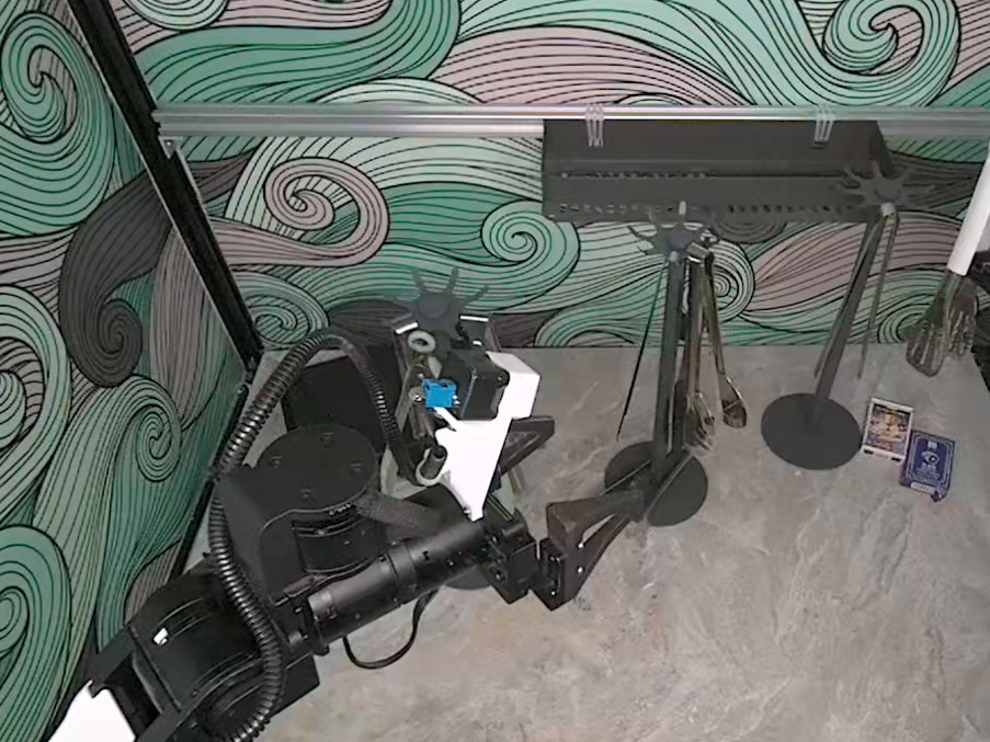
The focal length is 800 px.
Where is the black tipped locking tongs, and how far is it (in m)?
(700, 271), 0.753 m
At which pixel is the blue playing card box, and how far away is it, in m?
(928, 464), 1.077 m
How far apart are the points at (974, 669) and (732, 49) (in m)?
0.767
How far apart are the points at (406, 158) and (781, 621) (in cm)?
75.3
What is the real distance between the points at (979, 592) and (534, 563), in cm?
72.5
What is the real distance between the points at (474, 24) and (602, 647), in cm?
73.0
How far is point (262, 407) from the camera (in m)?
0.379
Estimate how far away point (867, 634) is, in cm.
94.5
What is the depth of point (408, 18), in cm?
90.0
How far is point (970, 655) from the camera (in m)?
0.923
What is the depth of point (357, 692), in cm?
89.4
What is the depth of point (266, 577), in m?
0.379
